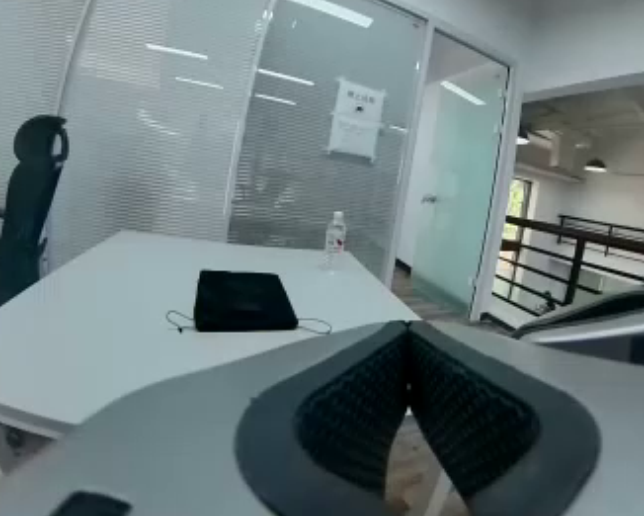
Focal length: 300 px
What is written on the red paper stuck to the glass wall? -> The paper stuck to the glass wall is white, not red.
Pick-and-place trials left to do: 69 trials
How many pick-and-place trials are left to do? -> There are 69 trials left to do.
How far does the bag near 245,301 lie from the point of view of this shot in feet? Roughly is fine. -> 3 ft or so.
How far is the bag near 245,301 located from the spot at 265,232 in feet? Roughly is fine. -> 4 ft
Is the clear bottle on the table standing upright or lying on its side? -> Standing upright
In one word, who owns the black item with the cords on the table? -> Unknown
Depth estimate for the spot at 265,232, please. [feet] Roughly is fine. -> It's about 6 ft away.
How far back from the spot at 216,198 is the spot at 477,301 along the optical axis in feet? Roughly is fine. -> That's about 2 ft.
